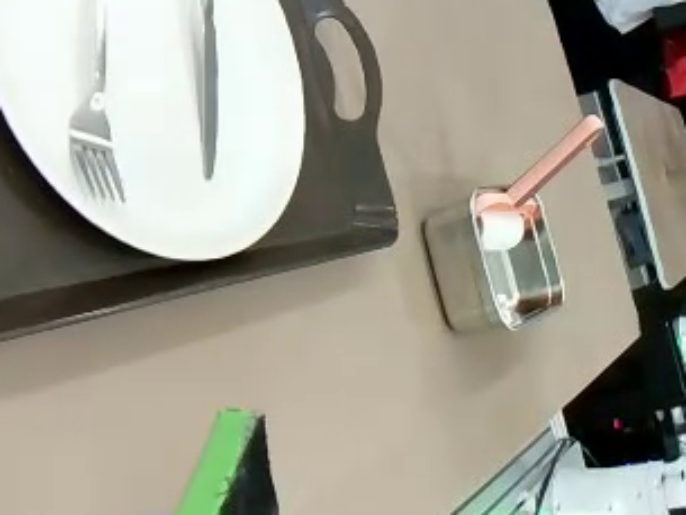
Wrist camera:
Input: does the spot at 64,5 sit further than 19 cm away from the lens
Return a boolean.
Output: True
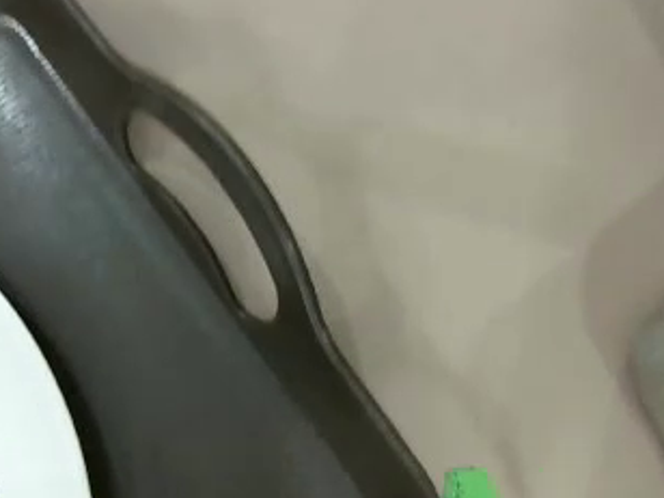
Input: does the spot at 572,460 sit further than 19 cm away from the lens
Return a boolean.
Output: True
